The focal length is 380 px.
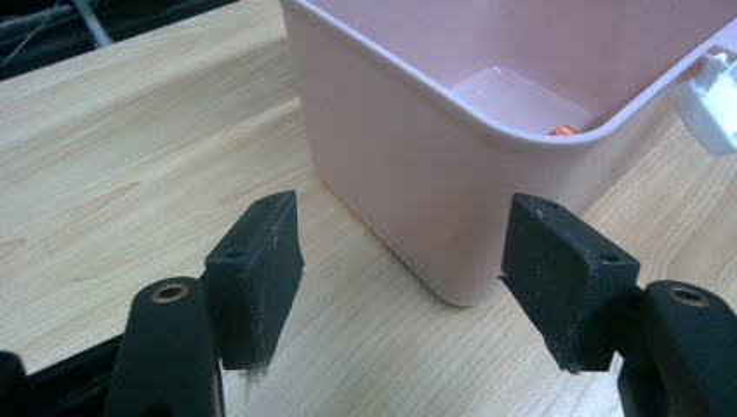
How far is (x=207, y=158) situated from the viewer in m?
0.28

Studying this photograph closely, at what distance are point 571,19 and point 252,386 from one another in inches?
12.62

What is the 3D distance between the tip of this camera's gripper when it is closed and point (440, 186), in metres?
0.04

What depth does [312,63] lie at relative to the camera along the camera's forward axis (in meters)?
0.17

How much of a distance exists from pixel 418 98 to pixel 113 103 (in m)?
0.31

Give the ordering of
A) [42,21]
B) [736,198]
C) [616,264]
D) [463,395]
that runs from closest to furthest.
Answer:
[616,264] < [463,395] < [736,198] < [42,21]

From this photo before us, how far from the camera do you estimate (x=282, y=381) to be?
18.3 centimetres

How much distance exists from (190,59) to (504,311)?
346mm

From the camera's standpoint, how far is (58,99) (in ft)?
1.05

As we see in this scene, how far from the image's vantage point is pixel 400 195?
6.93 inches

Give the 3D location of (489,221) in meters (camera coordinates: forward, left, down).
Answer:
(0.130, -0.042, 0.004)

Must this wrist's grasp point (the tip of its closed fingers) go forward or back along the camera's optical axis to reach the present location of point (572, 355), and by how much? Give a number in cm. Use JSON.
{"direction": "back", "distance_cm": 3.9}

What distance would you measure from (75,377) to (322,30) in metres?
0.13

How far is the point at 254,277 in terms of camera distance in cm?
7.3

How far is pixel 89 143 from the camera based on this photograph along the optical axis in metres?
0.29

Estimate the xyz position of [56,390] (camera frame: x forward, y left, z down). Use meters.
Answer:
(0.060, 0.050, 0.029)

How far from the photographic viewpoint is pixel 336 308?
0.673 feet

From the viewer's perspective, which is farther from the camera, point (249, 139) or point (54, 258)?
point (249, 139)

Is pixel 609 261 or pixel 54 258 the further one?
pixel 54 258

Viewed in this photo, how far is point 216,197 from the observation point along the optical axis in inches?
9.95

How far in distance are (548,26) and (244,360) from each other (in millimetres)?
325

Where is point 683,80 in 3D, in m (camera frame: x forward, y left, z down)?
(0.138, -0.116, -0.047)

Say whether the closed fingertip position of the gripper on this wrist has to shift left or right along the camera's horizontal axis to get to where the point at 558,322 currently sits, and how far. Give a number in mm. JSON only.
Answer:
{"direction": "right", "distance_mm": 30}

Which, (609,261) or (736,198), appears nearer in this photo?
(609,261)

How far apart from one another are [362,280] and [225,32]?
31.4 centimetres

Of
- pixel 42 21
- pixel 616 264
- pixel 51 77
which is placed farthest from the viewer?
pixel 42 21

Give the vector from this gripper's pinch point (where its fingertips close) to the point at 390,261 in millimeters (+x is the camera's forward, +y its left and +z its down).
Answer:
(109, -3, 23)
